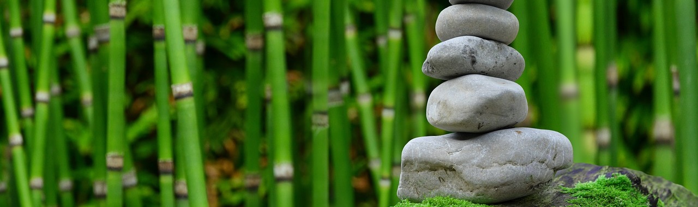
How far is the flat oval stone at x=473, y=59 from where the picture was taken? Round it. 59 centimetres
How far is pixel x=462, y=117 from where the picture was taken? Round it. 58 centimetres
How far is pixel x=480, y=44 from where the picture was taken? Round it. 59 centimetres
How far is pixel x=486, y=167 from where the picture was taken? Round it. 58 centimetres
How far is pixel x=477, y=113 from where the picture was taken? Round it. 57 centimetres
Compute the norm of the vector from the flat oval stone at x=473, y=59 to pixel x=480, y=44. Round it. 1 centimetre
